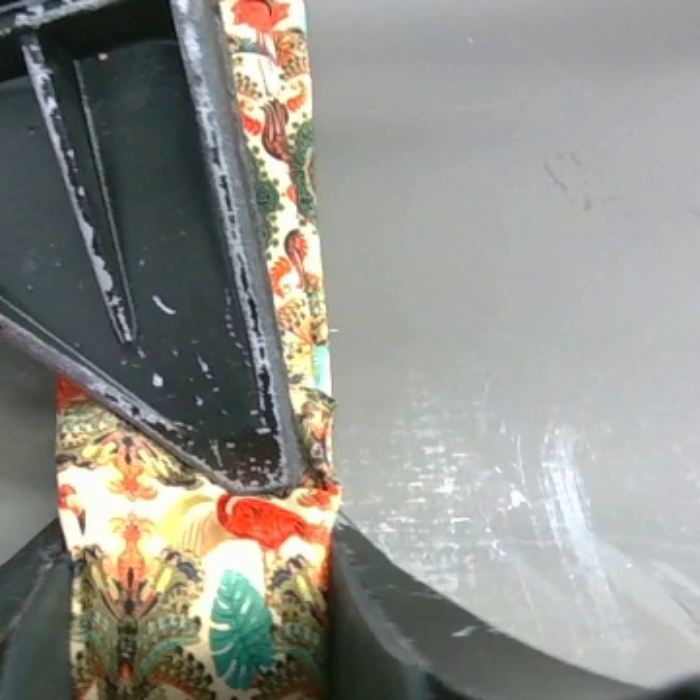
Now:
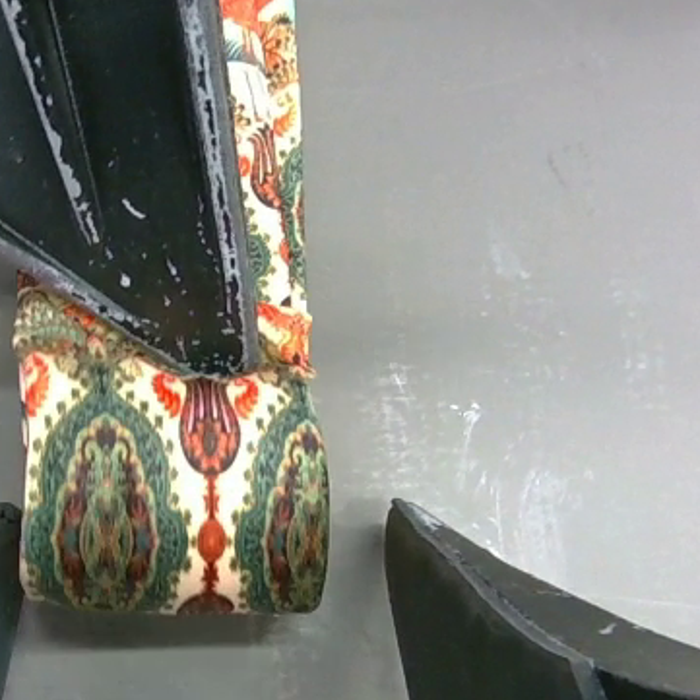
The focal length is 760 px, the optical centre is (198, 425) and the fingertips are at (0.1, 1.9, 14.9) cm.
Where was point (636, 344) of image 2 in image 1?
[640, 318]
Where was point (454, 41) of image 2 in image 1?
[454, 77]
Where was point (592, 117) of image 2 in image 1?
[581, 133]
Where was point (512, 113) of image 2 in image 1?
[509, 131]
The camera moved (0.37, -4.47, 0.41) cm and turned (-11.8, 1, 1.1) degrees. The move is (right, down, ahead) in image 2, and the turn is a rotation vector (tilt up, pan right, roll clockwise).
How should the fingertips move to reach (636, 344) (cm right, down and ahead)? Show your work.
In image 1: (640, 318)
Lens distortion: small
With the camera's turn undone = (640, 318) rotated by (11.8, -1, -1.1) degrees = (642, 144)
Disparity in y = 144 - 344 = -200 px
Pixels from centre = 144 - 425 = -281 px
Depth = (focal length · move down - pixels from centre · move ahead) / disparity = (760 · (-4.47) - (-281) · 0.41) / (-200) = (-3397.2 - (-115.21)) / (-200) = -3281.99 / (-200) = 16.4 cm
Right of the camera ≈ 9.6 cm
Down from the camera ≈ -1.8 cm
Offset = (right, down, depth) - fingertips = (9.6, -1.8, 16.4) - (0.1, 1.9, 14.9) = (9.5, -3.7, 1.5) cm
Is that point where the fingertips would close? no
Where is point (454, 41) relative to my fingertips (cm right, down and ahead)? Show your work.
In image 1: (454, 77)
Lens distortion: small
With the camera's turn undone = (454, 77) rotated by (11.8, -1, -1.1) degrees = (462, -138)
Disparity in y = -138 - 41 = -179 px
Pixels from centre = -138 - 425 = -563 px
Depth = (focal length · move down - pixels from centre · move ahead) / disparity = (760 · (-4.47) - (-563) · 0.41) / (-179) = (-3397.2 - (-230.83)) / (-179) = -3166.37 / (-179) = 17.7 cm
Right of the camera ≈ 6.0 cm
Down from the camera ≈ -9.1 cm
Offset = (right, down, depth) - fingertips = (6.0, -9.1, 17.7) - (0.1, 1.9, 14.9) = (5.9, -11.0, 2.8) cm
Is that point where the fingertips would close? no
